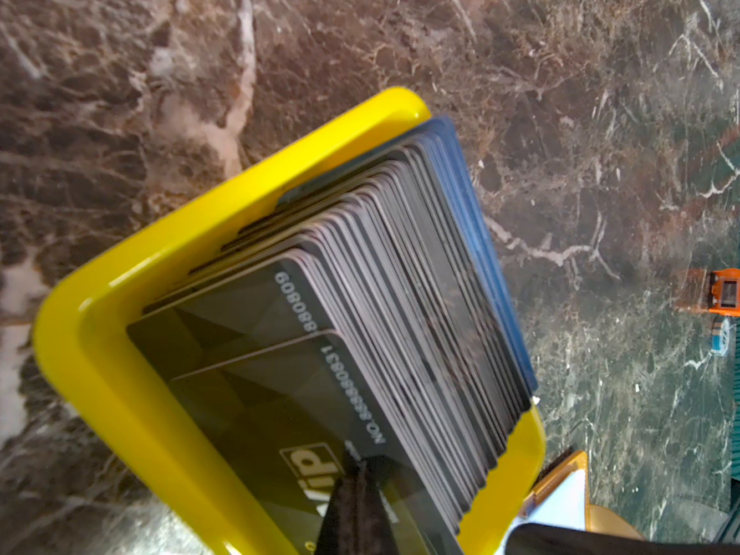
How far would the fingers have to move in a straight line to touch the marble?
About 0.114 m from the marble.
